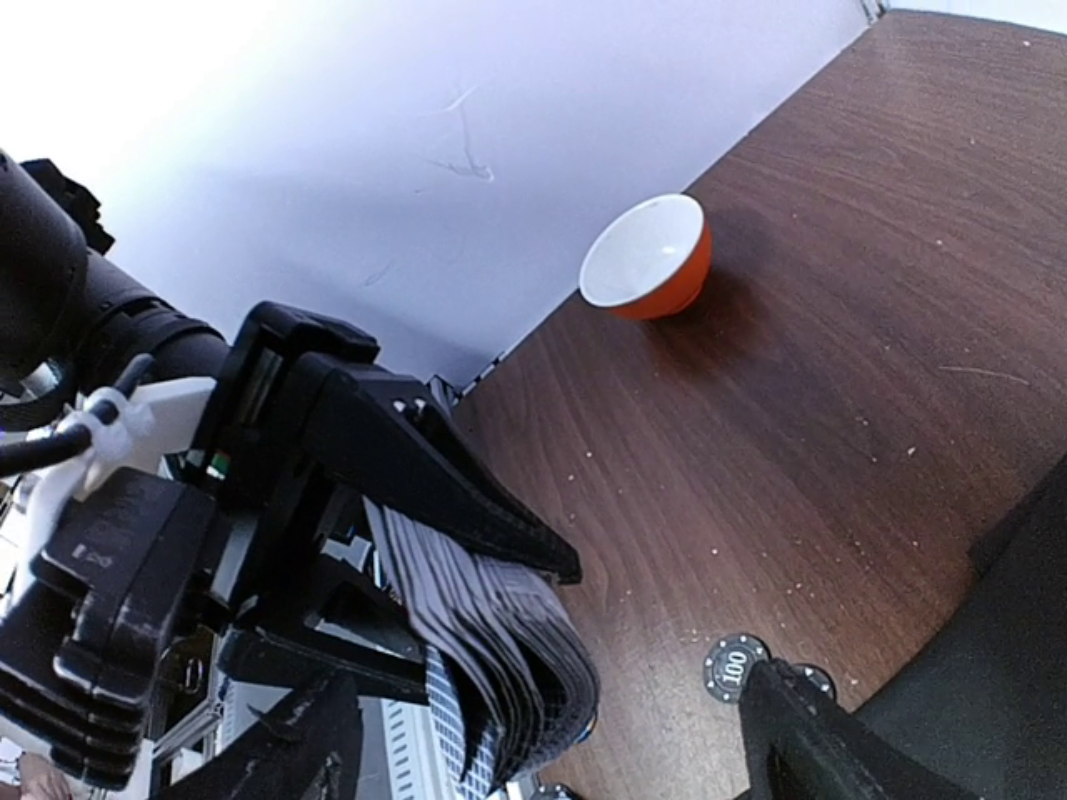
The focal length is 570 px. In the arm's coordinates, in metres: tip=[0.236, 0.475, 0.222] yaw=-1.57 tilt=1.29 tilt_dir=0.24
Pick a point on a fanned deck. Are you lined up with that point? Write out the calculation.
Fanned deck: pixel (502, 640)
Spot straight below the gripper: (831, 756)
Gap right in the picture ≈ -0.010 m
Gap up in the picture ≈ 0.014 m
Picture right, in the arm's axes = (cos(yaw), sin(yaw)) = (cos(-1.57), sin(-1.57)) = (0.001, -1.000)
Picture up, in the arm's axes = (-sin(yaw), cos(yaw)) = (1.000, 0.001)
Move = gap right · picture right + gap up · picture up = -0.010 · (0.001, -1.000) + 0.014 · (1.000, 0.001) = (0.014, 0.010) m
New position = tip + move = (0.236, 0.475) + (0.014, 0.010) = (0.250, 0.485) m
Length of the move = √(0.014² + 0.010²) = 0.017 m
Lined up (within 0.02 m)? 0.017 < 0.02, so yes
